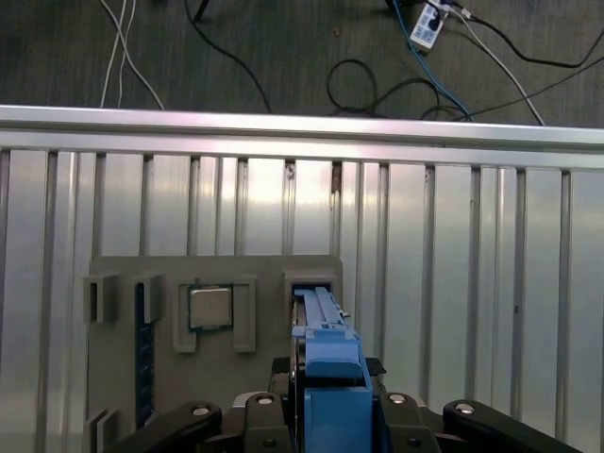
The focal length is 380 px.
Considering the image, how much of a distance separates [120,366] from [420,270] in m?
0.26

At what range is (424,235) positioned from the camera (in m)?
0.32

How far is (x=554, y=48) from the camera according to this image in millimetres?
1197

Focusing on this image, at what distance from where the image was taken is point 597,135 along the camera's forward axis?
319 mm

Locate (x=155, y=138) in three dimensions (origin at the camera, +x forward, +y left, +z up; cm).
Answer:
(31.6, 12.2, 7.8)

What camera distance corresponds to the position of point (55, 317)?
311 millimetres

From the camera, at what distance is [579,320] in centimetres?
32.1

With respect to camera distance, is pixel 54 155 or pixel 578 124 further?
pixel 578 124

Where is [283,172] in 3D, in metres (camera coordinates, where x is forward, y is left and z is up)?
(0.318, 0.014, 0.050)

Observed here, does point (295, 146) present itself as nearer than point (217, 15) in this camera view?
Yes

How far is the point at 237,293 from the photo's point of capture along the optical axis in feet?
0.98

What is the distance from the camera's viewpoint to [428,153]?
32.0cm

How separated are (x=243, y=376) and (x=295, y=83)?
40.82 inches

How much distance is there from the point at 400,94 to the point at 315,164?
97.9cm

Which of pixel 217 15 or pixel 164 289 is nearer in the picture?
pixel 164 289

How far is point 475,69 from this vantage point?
1181 millimetres

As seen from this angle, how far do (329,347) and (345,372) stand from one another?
1.1 cm

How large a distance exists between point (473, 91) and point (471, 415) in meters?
1.29

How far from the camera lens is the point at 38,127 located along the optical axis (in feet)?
1.04

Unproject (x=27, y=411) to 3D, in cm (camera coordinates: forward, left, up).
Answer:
(30.9, 22.7, -15.1)

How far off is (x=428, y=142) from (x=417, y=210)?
0.06 metres
